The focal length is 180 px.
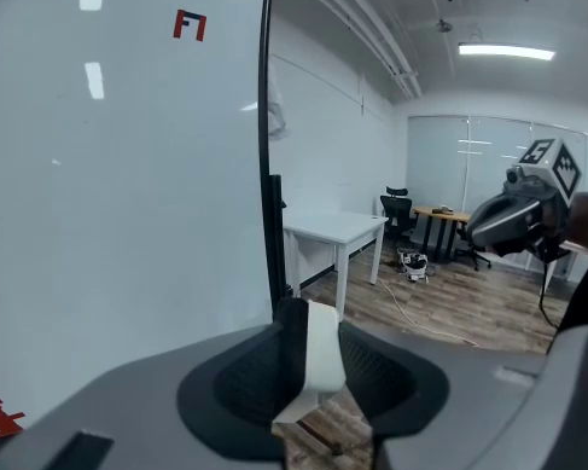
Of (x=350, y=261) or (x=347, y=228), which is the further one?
(x=350, y=261)

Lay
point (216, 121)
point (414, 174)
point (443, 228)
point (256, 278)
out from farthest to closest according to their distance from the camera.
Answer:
point (414, 174) → point (443, 228) → point (256, 278) → point (216, 121)

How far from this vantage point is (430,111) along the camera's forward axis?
253.8cm

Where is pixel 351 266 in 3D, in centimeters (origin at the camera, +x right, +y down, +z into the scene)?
(80.4, 43.9, 243.6)

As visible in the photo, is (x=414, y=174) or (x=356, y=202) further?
(x=414, y=174)

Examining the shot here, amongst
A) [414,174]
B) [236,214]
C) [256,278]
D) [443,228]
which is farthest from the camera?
[414,174]

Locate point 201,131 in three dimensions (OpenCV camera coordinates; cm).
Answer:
(-13.8, -15.3, 23.4)

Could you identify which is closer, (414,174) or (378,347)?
(378,347)

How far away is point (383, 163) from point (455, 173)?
1.401 meters

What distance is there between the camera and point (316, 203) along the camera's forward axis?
6.176 ft

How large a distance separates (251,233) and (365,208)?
8.745 ft

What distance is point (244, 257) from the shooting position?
337mm

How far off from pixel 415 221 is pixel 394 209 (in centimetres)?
55.0

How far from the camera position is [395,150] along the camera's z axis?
10.600 feet

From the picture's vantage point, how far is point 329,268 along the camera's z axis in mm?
2320

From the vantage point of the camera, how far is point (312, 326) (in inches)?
4.11

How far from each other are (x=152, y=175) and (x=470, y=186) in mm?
4033

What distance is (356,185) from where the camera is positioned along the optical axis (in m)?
2.389

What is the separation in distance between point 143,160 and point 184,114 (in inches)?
3.37

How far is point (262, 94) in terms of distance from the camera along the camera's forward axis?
28.3cm

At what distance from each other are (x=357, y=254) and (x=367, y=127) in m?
1.953

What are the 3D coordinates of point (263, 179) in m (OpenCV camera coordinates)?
(-0.057, -0.104, 0.332)

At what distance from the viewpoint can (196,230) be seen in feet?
0.864
